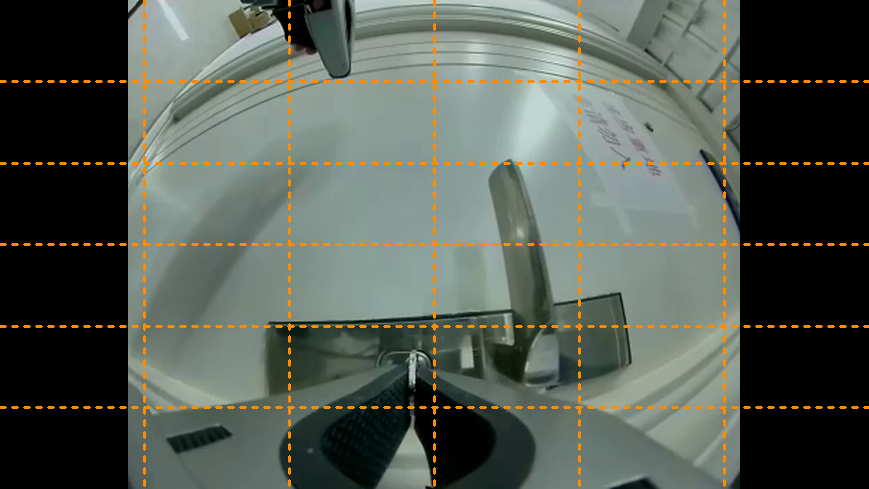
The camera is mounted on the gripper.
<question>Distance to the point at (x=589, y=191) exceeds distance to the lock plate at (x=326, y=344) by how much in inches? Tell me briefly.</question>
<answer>That's about 3.0 in.</answer>
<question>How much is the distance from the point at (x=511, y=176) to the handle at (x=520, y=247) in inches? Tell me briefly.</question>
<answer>~1.8 in</answer>
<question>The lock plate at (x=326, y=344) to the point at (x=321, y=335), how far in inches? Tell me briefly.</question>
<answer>Close to 0.3 in.</answer>
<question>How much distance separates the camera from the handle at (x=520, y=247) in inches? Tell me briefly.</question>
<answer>It's 4.4 in away.</answer>
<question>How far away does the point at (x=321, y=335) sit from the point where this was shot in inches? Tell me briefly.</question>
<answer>Close to 5.6 in.</answer>
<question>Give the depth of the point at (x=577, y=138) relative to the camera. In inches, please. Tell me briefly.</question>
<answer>It's roughly 10.0 in from the lens.</answer>
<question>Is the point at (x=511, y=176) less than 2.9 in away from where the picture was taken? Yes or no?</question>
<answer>no</answer>
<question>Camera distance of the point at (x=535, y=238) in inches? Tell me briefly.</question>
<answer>Roughly 4.2 in.</answer>
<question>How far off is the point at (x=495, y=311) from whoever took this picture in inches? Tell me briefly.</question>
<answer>The depth is 6.3 in.</answer>
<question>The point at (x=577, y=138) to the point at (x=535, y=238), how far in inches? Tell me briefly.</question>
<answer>That's roughly 10.2 in.</answer>
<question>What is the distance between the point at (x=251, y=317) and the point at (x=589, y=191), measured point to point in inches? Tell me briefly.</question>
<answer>I'd say 15.2 in.</answer>
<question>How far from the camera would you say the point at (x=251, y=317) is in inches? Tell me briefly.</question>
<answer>Somewhere near 5.8 in.</answer>
